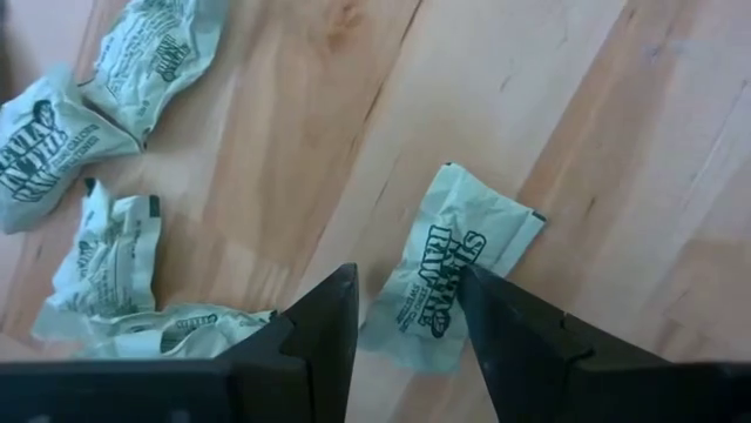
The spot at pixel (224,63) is zero centimetres above the work surface.
